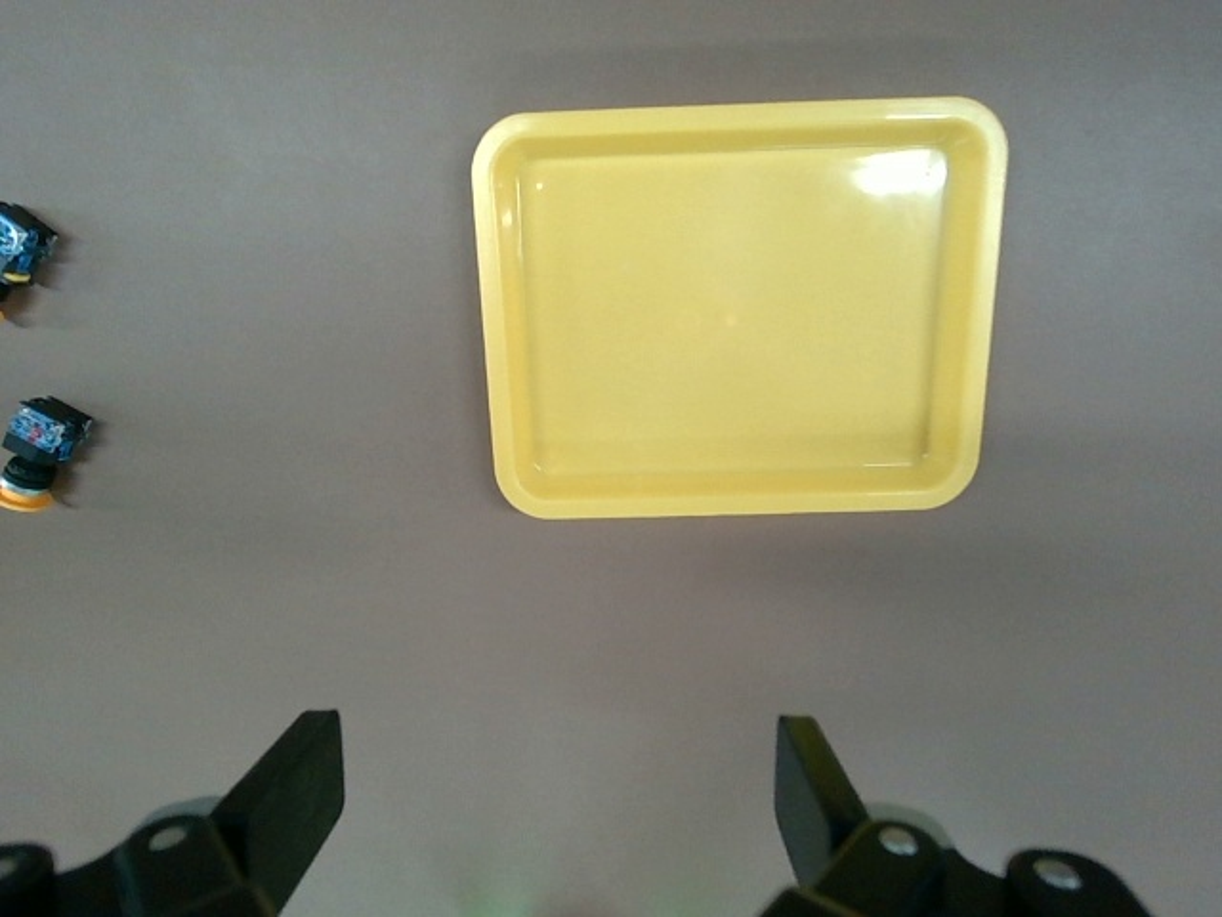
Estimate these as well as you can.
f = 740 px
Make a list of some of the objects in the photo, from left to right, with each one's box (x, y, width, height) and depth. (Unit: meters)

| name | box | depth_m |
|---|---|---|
| small blue black toy | [0, 203, 57, 99] | 0.482 |
| small blue black toy | [0, 397, 94, 115] | 0.515 |
| yellow plastic tray | [474, 97, 532, 421] | 0.506 |

